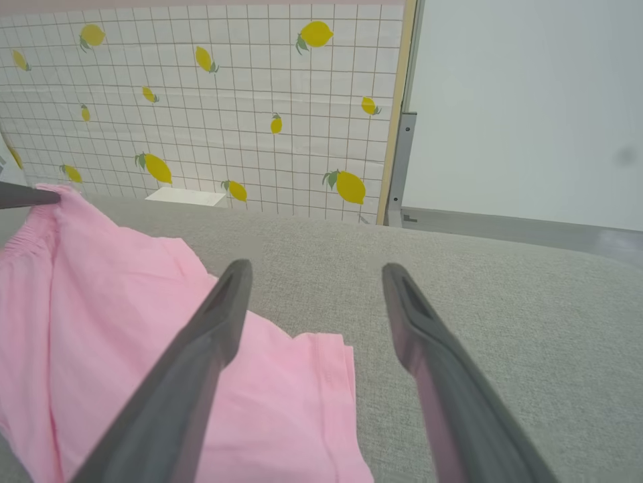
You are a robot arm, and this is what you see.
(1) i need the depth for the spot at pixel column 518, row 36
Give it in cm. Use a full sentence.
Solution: The camera sees the spot at pixel column 518, row 36 at a depth of 76.6 centimetres.
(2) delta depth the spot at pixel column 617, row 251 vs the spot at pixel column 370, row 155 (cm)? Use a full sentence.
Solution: The additional distance from the camera to the spot at pixel column 617, row 251, beyond the spot at pixel column 370, row 155, is 14.9 centimetres.
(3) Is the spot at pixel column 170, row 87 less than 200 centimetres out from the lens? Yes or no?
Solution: yes
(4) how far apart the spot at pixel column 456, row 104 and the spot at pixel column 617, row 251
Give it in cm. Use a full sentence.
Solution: Between the spot at pixel column 456, row 104 and the spot at pixel column 617, row 251, the distance is 65.3 centimetres.
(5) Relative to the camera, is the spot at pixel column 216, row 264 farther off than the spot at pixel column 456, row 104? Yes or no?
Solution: no
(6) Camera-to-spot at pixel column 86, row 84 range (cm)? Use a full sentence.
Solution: The scene depth at the spot at pixel column 86, row 84 is 88.1 centimetres.
